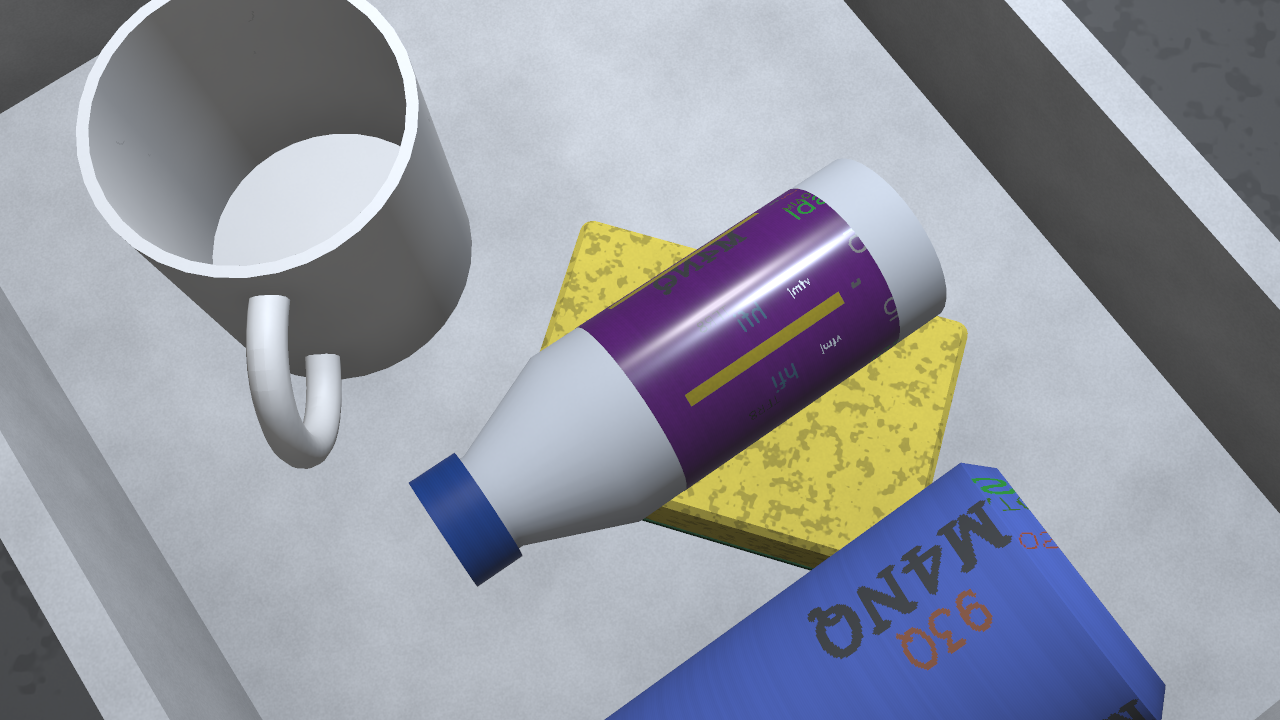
**I'm curious how long the bottle is. (in m) Return JSON.**
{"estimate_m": 0.135}

**How wide is the bottle, so I know how far to open the claw? (in m) Return JSON.**
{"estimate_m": 0.046}

**farther from camera: the mug or the bottle? Return JSON.**
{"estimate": "mug"}

